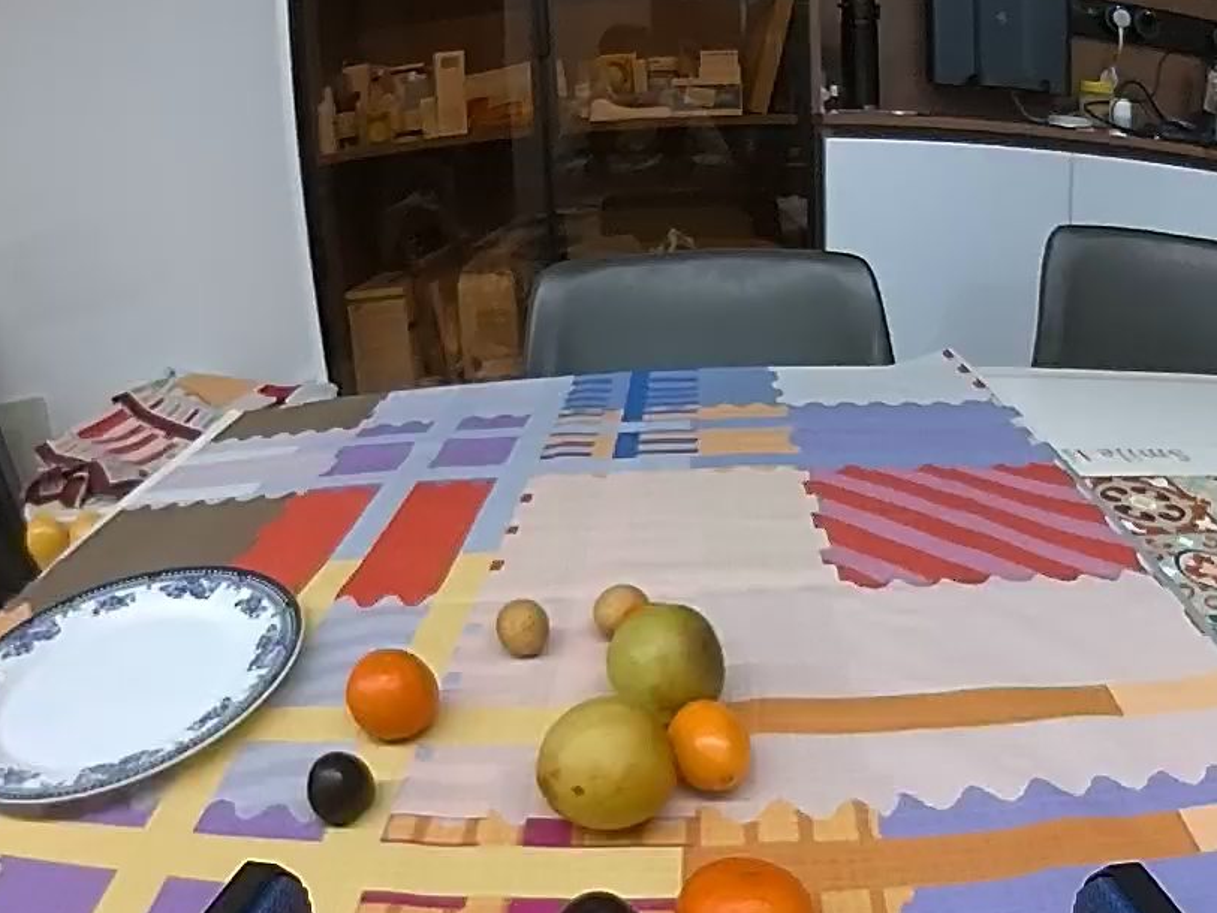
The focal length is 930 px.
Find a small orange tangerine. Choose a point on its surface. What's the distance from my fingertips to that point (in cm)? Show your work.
Where the fingertips would meet: pixel (700, 851), depth ≈ 12.9 cm
Small orange tangerine: pixel (707, 737), depth ≈ 33.9 cm
Ahead = object depth - fingertip depth = 33.9 - 12.9 = 21.0 cm
Right of the fingertips ≈ 0.4 cm
Down from the fingertips ≈ 1.5 cm
Distance = √(ahead² + right² + down²) = √(21.0² + 0.4² + 1.5²) = 21.1 cm
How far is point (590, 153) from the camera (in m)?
1.350
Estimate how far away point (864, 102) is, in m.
1.415
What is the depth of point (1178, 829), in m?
0.312
